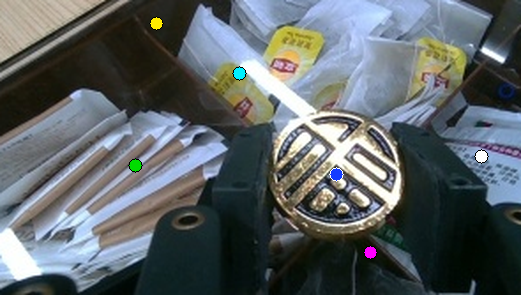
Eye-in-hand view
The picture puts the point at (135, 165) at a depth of 163mm.
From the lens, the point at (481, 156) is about 150mm away.
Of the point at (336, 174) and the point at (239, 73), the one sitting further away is the point at (239, 73).
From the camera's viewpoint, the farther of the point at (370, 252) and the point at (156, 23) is the point at (156, 23).
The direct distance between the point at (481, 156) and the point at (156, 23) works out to 153mm.
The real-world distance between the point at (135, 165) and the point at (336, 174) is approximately 100mm.
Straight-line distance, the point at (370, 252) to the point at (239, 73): 91mm.
